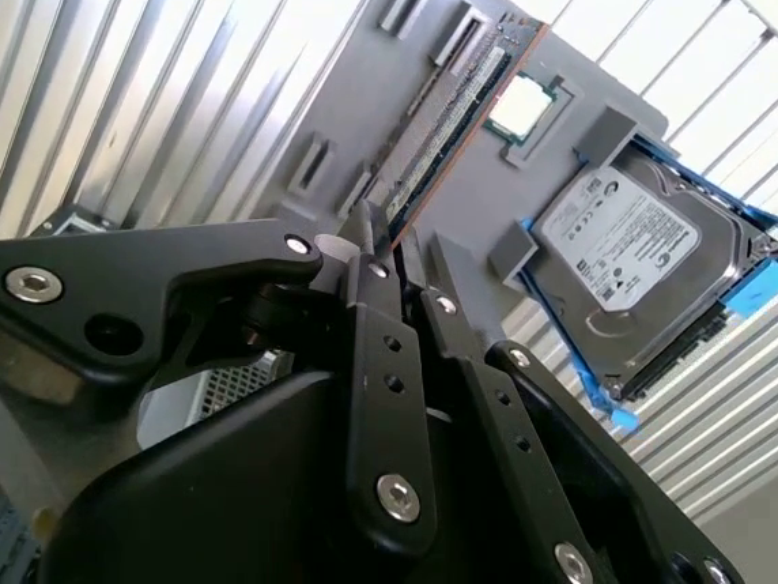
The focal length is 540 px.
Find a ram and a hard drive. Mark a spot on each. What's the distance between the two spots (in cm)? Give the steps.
Ram: at (453, 109), depth ≈ 14.0 cm
Hard drive: at (635, 259), depth ≈ 28.0 cm
Gap in the image plane ≈ 12.8 cm
Depth gap = 28.0 - 14.0 = 14.0 cm
Total distance = √(gap in the image plane² + depth gap²) = √(12.8² + 14.0²) = 19.0 cm
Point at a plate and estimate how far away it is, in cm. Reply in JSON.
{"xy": [370, 80], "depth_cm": 32.6}
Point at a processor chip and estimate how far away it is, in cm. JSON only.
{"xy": [518, 109], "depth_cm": 32.6}
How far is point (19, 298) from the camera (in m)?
0.06
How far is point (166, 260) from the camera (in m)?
0.08
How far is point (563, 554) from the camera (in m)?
0.06
